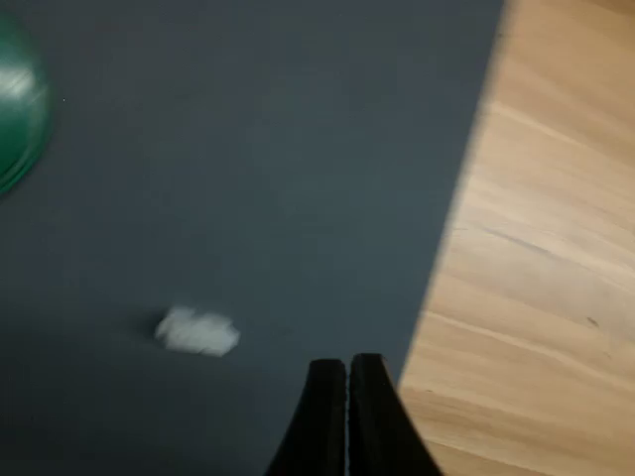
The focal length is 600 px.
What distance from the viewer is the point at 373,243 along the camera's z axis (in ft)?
0.899

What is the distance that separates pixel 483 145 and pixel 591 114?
6.6 centimetres

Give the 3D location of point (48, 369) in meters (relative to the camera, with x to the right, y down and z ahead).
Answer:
(-0.103, 0.050, 0.233)

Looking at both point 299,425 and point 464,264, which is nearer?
point 299,425

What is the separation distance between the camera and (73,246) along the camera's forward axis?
0.233 metres

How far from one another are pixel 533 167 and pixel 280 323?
0.485 ft

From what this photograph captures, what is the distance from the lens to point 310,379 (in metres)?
0.156

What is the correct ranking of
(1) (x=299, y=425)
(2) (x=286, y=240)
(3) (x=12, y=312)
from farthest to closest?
(2) (x=286, y=240) > (3) (x=12, y=312) > (1) (x=299, y=425)

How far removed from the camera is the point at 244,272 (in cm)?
25.5

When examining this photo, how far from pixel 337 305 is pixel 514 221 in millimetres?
100

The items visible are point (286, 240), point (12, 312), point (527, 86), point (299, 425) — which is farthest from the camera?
point (527, 86)

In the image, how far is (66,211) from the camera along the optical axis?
0.761 feet

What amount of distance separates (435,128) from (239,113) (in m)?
0.092

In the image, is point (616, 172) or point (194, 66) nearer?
point (194, 66)

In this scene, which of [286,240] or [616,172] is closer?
[286,240]

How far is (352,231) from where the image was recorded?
27.0 cm

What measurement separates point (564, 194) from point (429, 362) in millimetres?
110

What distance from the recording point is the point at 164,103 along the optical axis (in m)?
0.241

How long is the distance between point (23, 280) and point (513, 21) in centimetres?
24.6

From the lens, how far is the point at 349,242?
27.0cm

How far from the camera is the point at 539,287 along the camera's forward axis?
0.305 m

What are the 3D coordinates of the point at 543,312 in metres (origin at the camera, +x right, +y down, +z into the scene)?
(0.114, 0.038, 0.307)

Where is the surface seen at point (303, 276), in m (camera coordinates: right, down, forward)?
(-0.007, 0.017, 0.264)
